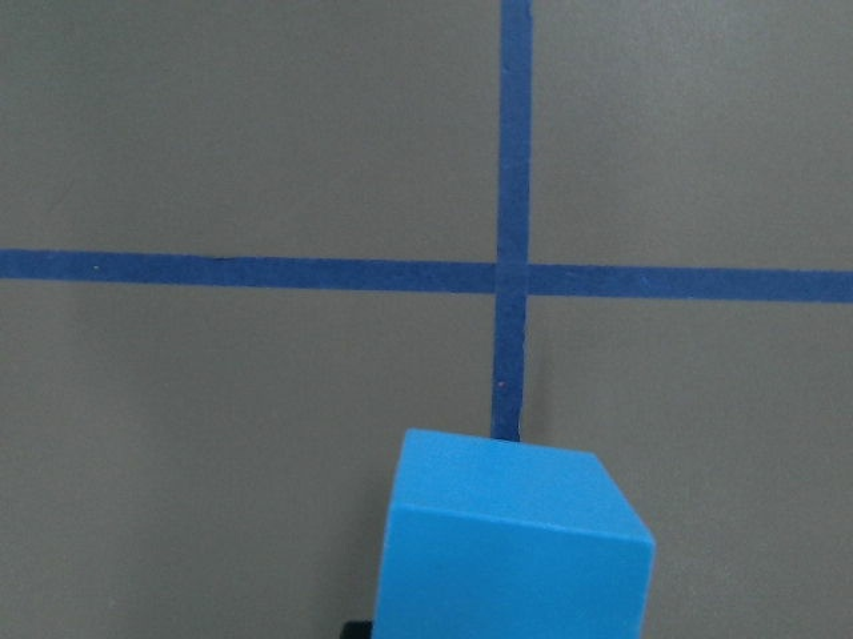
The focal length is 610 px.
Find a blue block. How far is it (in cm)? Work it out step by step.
Pixel: (516, 539)
Edges: (385, 532), (651, 565)
Span in pixels = √((651 - 385)² + (565 - 532)²) = 268 px
Actual span ≈ 4.6 cm
Depth = focal length × actual span / span in pixels = 610 × 4.6 / 268 = 10.5 cm
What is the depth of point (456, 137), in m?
0.17
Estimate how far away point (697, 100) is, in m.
0.16
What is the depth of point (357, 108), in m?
0.17
